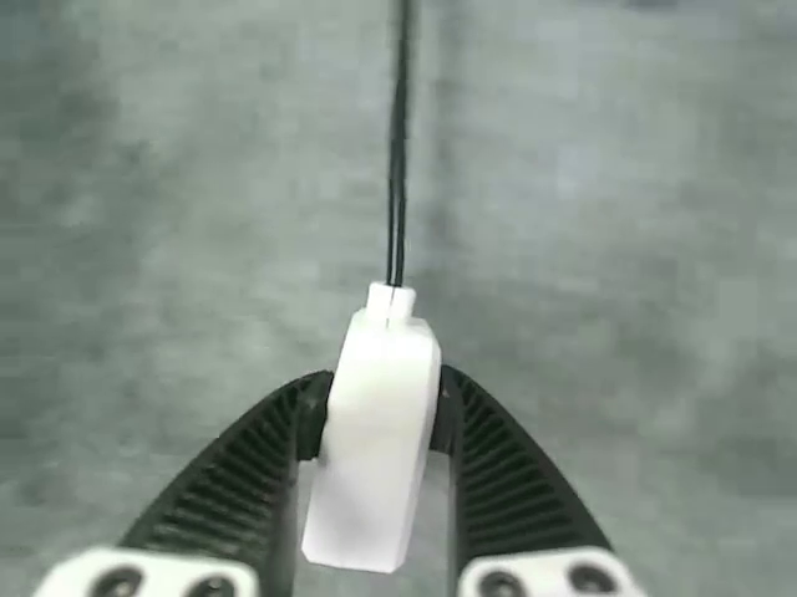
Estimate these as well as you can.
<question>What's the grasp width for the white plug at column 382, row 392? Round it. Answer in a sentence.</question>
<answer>A gripper closing on the white plug at column 382, row 392 needs an opening of about 2 cm.</answer>
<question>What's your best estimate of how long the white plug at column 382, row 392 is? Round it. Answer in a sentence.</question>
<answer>Based on the photo, the length of the white plug at column 382, row 392 is estimated at 6 cm.</answer>
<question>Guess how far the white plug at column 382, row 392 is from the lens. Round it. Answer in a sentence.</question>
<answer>The camera is separated from the white plug at column 382, row 392 by 12 cm.</answer>
